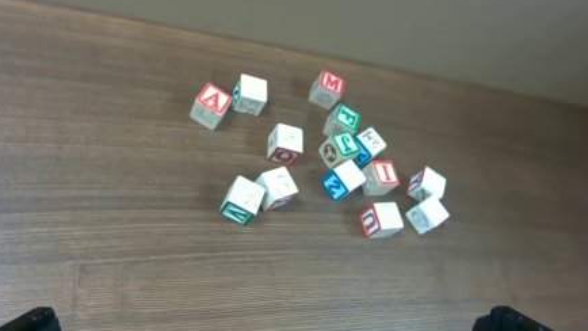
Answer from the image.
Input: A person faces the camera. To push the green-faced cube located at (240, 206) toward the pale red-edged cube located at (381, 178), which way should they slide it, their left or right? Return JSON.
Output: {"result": "left"}
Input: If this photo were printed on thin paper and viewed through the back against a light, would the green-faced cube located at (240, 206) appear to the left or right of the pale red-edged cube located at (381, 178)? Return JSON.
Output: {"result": "right"}
